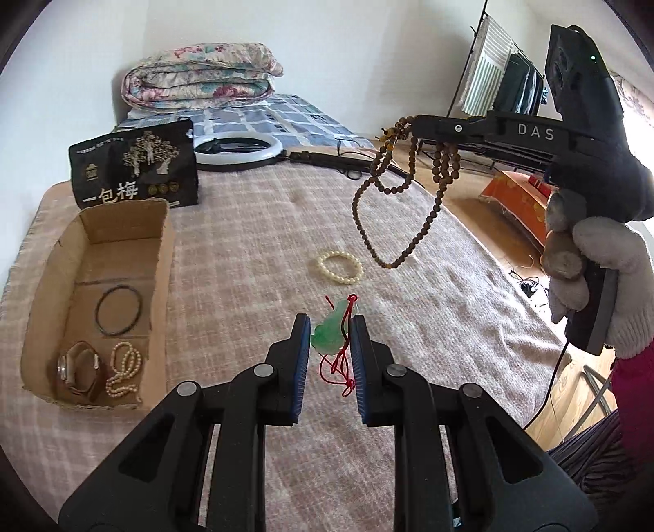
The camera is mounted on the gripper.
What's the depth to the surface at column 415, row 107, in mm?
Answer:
1812
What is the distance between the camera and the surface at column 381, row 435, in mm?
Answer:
193
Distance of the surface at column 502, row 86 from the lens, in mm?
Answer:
1395
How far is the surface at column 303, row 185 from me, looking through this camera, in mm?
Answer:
477
